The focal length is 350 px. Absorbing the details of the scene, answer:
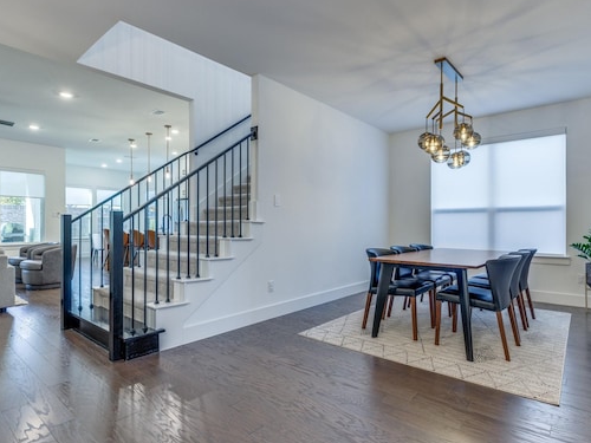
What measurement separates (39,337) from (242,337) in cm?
194

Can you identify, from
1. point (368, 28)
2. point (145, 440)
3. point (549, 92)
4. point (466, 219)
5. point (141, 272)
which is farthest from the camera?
point (466, 219)

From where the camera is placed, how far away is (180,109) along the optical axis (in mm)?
5567

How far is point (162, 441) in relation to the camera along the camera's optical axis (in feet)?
5.52

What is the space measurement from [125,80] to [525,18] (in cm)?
376

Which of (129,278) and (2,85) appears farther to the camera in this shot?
(2,85)

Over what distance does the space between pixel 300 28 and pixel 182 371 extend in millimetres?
2866

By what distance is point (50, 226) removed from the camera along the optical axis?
8066 mm

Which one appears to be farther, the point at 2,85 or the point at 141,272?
the point at 2,85

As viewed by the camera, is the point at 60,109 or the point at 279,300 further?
the point at 60,109

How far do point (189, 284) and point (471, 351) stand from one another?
7.95 feet

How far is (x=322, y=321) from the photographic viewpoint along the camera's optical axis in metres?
3.79

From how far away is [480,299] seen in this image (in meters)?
2.84

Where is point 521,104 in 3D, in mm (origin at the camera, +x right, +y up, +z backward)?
(3082, 1588, -4763)

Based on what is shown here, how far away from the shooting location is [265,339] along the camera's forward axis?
3.22 meters

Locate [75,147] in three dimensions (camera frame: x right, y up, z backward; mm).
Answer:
(-5198, 1748, -8184)

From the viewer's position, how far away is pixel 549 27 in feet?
9.40

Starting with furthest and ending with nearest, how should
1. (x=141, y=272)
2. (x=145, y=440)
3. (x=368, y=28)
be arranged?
1. (x=141, y=272)
2. (x=368, y=28)
3. (x=145, y=440)

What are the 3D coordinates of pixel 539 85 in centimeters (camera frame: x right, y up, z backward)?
(286, 159, -410)

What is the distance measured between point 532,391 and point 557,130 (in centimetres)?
399

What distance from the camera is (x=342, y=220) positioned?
16.8ft

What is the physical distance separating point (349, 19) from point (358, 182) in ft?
9.73

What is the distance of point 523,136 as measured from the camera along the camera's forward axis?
4.97 metres
